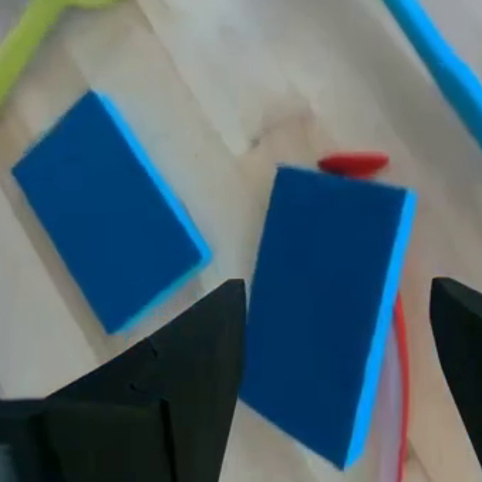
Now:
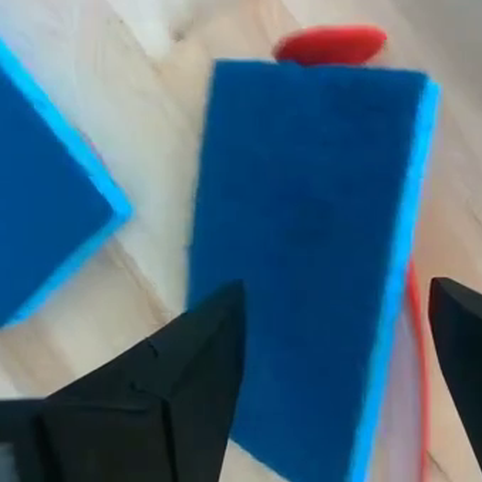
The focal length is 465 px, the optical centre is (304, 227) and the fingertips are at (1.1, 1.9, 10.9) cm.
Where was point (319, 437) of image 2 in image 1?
[329, 413]
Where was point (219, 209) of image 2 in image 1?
[275, 260]
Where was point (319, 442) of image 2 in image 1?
[329, 417]
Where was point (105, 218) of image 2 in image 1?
[193, 260]
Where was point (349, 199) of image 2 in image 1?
[357, 260]
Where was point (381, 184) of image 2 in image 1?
[377, 252]
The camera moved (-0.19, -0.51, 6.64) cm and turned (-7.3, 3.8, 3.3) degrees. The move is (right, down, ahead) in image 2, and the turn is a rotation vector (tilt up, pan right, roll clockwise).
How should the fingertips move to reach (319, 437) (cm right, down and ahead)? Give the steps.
Match in image 1: (329, 413)
Lens distortion: small
Without the rotation = (329, 413) rotated by (7.3, -3.8, -3.3) degrees = (306, 346)
Shift in y = 346 − 437 = -91 px
Pixels from centre = 346 − 227 = 119 px
Depth = (focal length × move down − pixels from centre × move ahead) / shift = (465 × (-0.51) − 119 × 6.64) / (-91) = (-237.15 − 790.16) / (-91) = -1027.31 / (-91) = 11.3 cm
Right of the camera = (x − centre x) × depth / focal length = (319 − 304) × 11.3 / 465 = 0.4 cm
Down from the camera = (y − centre y) × depth / focal length = (437 − 227) × 11.3 / 465 = 5.1 cm
Offset = (right, down, depth) − fingertips = (0.4, 5.1, 11.3) − (1.1, 1.9, 10.9) = (-0.7, 3.2, 0.4) cm
Would closing now pinch that exact spot? no
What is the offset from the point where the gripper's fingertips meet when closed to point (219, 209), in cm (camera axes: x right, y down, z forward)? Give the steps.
Match in image 1: (275, 260)
Lens distortion: small
Without the rotation = (275, 260) rotated by (7.3, -3.8, -3.3) degrees = (244, 203)
Shift in x = 244 − 219 = 25 px
Pixels from centre = 244 − 304 = -60 px
Depth = (focal length × move right − pixels from centre × move ahead) / shift = (465 × (-0.19) − (-60) × 6.64) / 25 = (-88.35 − (-398.4)) / 25 = 310.05 / 25 = 12.4 cm
Right of the camera = (x − centre x) × depth / focal length = (219 − 304) × 12.4 / 465 = -2.3 cm
Down from the camera = (y − centre y) × depth / focal length = (209 − 227) × 12.4 / 465 = -0.5 cm
Offset = (right, down, depth) − fingertips = (-2.3, -0.5, 12.4) − (1.1, 1.9, 10.9) = (-3.4, -2.4, 1.5) cm
Would closing now pinch that exact spot? no
